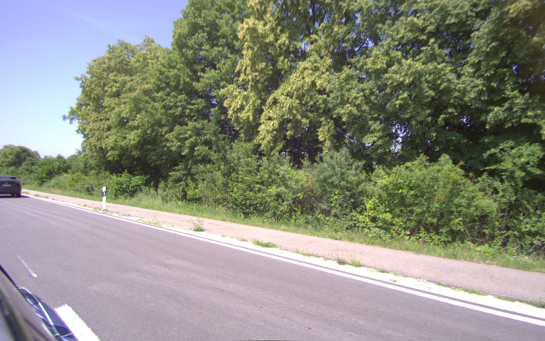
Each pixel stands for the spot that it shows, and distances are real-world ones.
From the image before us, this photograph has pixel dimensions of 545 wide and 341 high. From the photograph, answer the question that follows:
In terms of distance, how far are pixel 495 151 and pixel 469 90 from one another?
1.96 m

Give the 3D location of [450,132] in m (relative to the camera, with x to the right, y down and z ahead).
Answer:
(5.54, -1.10, 8.62)

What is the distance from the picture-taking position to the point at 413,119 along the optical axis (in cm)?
994

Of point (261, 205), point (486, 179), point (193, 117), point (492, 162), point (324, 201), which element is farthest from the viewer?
point (193, 117)

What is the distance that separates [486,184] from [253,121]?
29.8 ft

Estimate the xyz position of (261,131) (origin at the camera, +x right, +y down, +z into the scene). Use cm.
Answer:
(-31, -174, 1328)

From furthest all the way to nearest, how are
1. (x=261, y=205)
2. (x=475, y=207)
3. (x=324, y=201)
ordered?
(x=261, y=205)
(x=324, y=201)
(x=475, y=207)

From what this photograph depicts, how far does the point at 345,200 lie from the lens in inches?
383

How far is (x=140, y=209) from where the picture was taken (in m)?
16.4

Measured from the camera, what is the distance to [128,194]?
23.0 meters

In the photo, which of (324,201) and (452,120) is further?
(324,201)

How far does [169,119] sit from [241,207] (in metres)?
10.4

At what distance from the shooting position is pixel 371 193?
958 centimetres

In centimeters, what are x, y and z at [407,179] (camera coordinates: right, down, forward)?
(416, 29, 846)

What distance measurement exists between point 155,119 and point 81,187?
59.1 ft

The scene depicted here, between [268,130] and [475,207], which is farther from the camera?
[268,130]

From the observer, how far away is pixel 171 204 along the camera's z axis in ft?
54.7

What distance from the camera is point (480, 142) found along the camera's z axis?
30.5 feet

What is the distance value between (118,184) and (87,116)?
10.0m

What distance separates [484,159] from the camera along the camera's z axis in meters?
8.44

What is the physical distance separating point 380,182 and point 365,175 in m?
0.74

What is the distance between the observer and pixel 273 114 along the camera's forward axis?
12170 mm

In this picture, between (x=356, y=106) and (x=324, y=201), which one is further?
(x=324, y=201)
